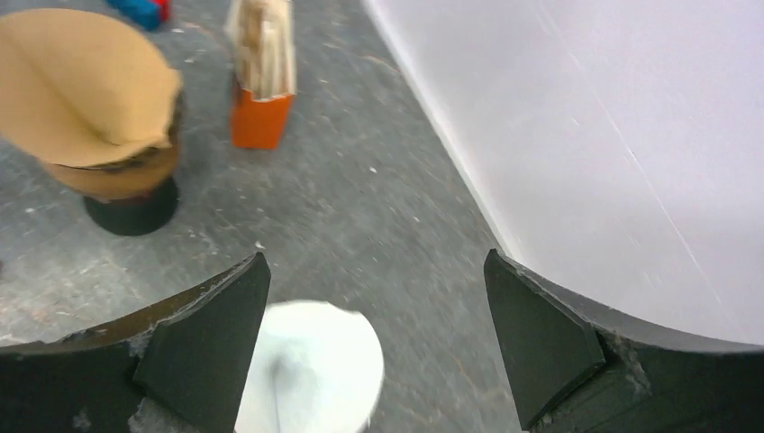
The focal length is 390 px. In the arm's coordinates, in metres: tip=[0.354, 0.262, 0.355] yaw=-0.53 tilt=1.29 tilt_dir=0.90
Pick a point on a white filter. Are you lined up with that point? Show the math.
White filter: pixel (316, 367)
Going straight down, the gripper lands at: (295, 305)
Error right in the image ~ 0.020 m
Error up in the image ~ -0.038 m
Image right, in the arm's axes = (cos(yaw), sin(yaw)) = (cos(-0.53), sin(-0.53)) = (0.863, -0.506)
Image up, in the arm's axes = (-sin(yaw), cos(yaw)) = (0.506, 0.863)
Move = error right * image right + error up * image up = 0.020 * (0.863, -0.506) + (-0.038) * (0.506, 0.863) = (-0.002, -0.043) m
New position = tip + move = (0.354, 0.262) + (-0.002, -0.043) = (0.352, 0.219) m
Length of the move = sqrt((-0.002)**2 + (-0.043)**2) = 0.043 m
Lined up (within 0.02 m)? 0.043 >= 0.02, so no
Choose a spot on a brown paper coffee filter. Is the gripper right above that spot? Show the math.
Brown paper coffee filter: pixel (88, 80)
Going straight down, the gripper lands at: (295, 305)
Error right in the image ~ -0.156 m
Error up in the image ~ 0.159 m
Image right, in the arm's axes = (cos(yaw), sin(yaw)) = (cos(-0.53), sin(-0.53)) = (0.863, -0.506)
Image up, in the arm's axes = (-sin(yaw), cos(yaw)) = (0.506, 0.863)
Move = error right * image right + error up * image up = -0.156 * (0.863, -0.506) + 0.159 * (0.506, 0.863) = (-0.054, 0.216) m
New position = tip + move = (0.354, 0.262) + (-0.054, 0.216) = (0.300, 0.478) m
Length of the move = sqrt((-0.054)**2 + 0.216**2) = 0.223 m
Lined up (within 0.02 m)? 0.223 >= 0.02, so no
